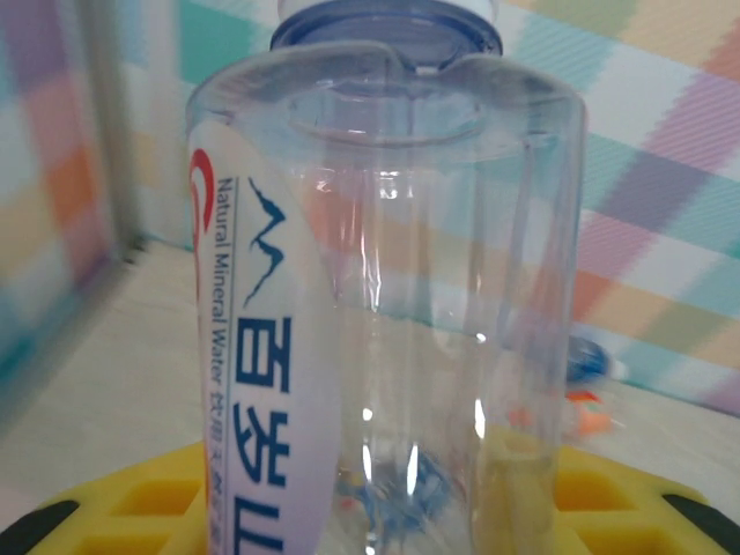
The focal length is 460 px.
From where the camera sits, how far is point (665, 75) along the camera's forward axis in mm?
443

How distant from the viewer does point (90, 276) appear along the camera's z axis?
25.59 inches

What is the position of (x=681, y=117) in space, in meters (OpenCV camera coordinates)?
(0.330, -0.168, 0.465)

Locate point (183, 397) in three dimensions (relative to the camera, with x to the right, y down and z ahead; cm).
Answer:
(-21.0, 13.8, 52.8)

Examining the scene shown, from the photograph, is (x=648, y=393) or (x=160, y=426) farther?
(x=648, y=393)

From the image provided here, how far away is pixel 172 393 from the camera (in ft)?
1.735

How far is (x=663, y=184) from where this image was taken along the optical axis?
51.6cm

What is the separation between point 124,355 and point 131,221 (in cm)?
22.8

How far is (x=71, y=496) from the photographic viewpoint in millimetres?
64

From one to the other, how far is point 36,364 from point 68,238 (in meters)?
0.160

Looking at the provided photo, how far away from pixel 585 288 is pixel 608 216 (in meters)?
0.119

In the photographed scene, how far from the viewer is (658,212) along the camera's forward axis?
0.539 metres

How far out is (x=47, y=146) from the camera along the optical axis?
490mm

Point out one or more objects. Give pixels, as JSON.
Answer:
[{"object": "clear bottle", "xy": [382, 288]}]

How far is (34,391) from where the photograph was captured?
0.493 m

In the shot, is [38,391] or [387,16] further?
[38,391]

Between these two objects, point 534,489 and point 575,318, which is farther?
point 575,318

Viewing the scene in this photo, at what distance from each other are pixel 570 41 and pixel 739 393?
2.106 feet
